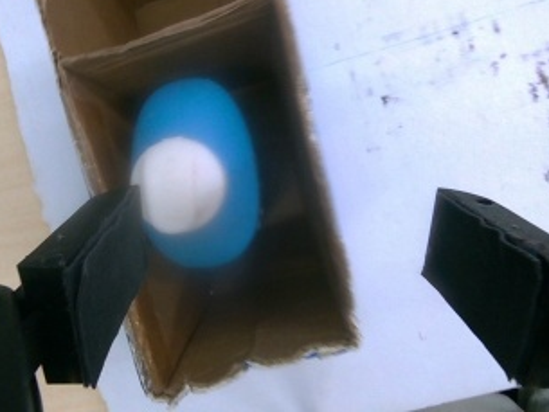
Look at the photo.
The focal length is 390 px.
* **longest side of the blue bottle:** 8 centimetres
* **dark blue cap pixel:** no dark blue cap visible
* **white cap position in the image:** (x=179, y=186)
